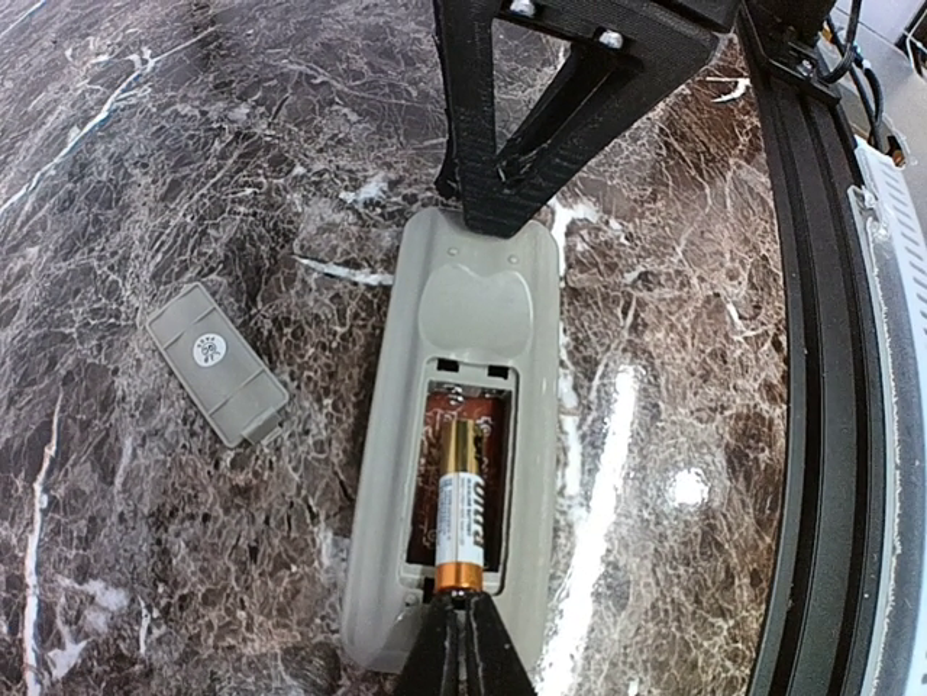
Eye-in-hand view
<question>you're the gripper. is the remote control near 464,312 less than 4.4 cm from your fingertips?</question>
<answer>nope</answer>
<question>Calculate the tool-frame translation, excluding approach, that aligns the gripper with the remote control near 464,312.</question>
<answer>right 0.1 cm, up 4.3 cm</answer>
